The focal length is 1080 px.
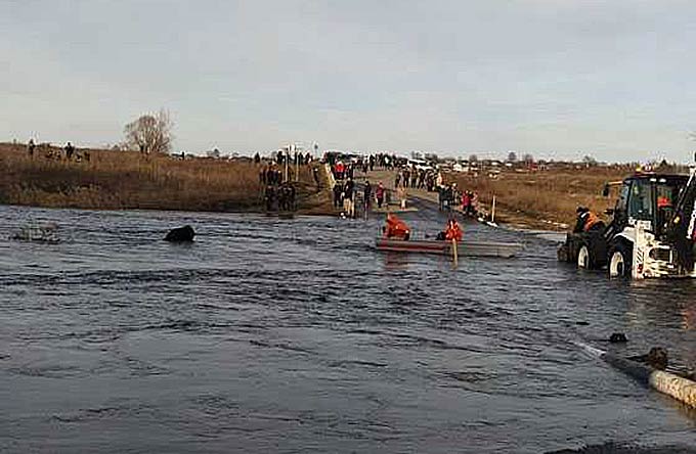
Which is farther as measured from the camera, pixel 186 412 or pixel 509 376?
pixel 509 376

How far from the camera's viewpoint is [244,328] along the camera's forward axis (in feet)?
56.9

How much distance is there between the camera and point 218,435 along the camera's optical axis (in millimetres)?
9906

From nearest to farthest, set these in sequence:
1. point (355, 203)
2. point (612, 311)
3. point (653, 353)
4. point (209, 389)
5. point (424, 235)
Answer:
point (209, 389) < point (653, 353) < point (612, 311) < point (424, 235) < point (355, 203)

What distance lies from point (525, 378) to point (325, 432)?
13.7ft

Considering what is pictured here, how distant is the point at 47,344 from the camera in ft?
49.0

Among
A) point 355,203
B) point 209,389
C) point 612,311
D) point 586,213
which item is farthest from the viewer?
point 355,203

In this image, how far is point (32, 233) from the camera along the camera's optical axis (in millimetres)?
37250

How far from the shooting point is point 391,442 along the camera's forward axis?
9.83 meters

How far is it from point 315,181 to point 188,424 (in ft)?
227

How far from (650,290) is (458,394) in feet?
48.4

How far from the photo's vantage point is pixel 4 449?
9148 mm

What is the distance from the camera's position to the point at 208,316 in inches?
739

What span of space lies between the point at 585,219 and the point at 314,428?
2450cm

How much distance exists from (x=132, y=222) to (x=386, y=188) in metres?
27.1

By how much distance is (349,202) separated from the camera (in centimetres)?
5956

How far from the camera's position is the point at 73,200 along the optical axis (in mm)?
65812

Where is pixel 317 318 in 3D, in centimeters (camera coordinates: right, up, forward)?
(-54, -162, 1908)

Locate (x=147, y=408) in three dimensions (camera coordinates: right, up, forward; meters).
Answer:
(-2.03, -1.84, 10.90)

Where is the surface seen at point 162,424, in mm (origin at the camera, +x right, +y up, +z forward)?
(-1761, -1877, 10203)

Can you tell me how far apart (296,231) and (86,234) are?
34.4 ft

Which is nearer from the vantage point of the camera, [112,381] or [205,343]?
[112,381]

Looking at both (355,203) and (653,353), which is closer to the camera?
(653,353)
